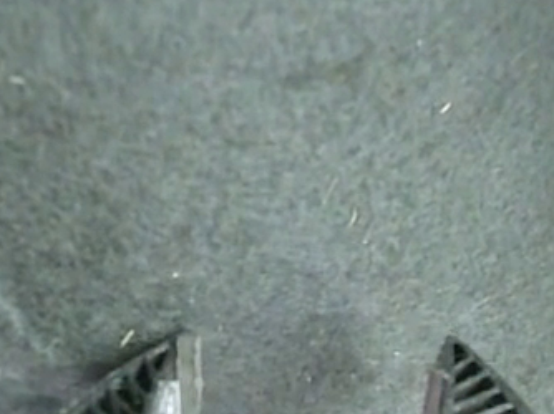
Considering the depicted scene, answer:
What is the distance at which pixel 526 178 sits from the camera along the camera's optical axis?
139 mm

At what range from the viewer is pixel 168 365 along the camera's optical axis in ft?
0.374

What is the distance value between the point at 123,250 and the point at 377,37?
5.4 cm

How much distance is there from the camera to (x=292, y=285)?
12.7cm

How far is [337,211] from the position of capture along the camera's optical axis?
0.127 metres

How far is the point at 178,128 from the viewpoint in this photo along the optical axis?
117mm

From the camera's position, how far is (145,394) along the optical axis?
0.341 feet

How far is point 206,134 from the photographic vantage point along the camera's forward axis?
11.8 centimetres

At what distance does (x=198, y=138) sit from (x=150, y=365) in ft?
0.118

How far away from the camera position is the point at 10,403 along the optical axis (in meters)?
0.114

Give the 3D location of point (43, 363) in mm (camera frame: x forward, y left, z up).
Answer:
(115, 36, -24)

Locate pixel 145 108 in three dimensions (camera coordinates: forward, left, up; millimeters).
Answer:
(115, 20, 15)

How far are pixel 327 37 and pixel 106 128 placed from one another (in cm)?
3.8

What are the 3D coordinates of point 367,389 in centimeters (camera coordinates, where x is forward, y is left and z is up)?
(13.5, -1.7, -3.4)

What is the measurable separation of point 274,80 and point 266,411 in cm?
5.6

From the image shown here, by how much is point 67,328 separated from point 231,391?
0.030 m

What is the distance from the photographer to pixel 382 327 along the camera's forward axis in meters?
0.134
